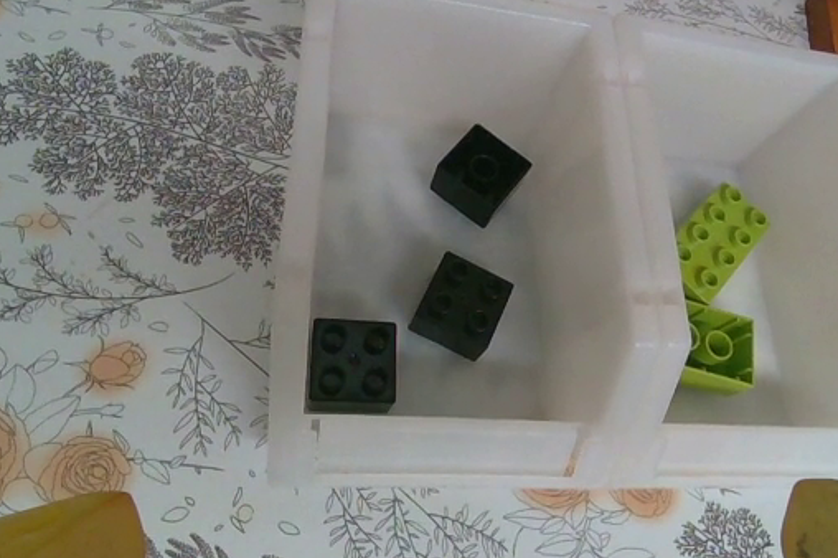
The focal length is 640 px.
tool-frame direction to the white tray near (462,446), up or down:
down
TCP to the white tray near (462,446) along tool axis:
10.2 cm
